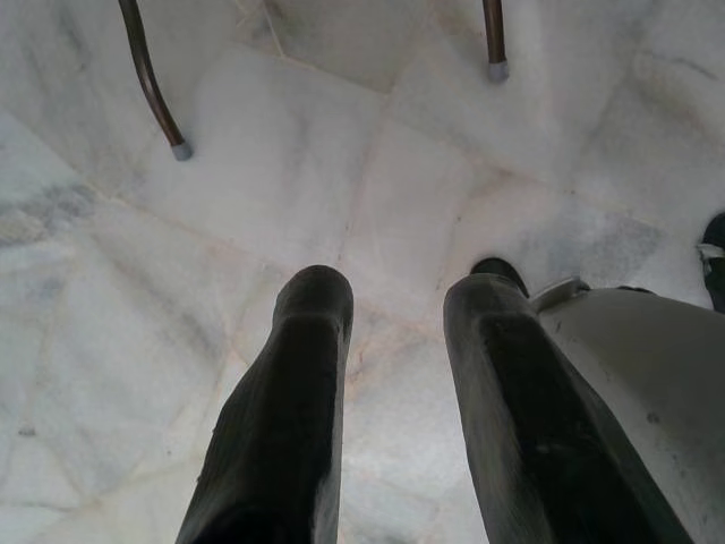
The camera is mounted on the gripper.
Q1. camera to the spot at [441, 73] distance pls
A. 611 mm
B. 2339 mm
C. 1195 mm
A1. A

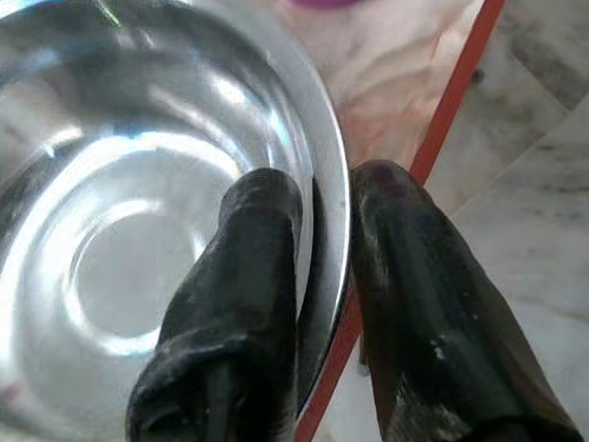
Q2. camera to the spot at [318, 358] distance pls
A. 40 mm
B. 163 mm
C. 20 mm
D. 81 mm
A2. D

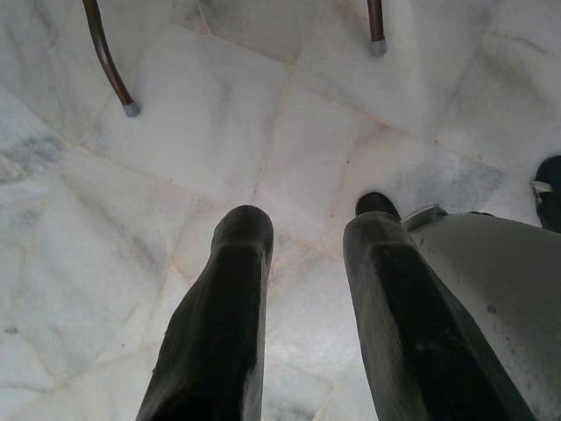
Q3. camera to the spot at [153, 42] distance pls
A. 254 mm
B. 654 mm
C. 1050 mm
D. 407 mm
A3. B

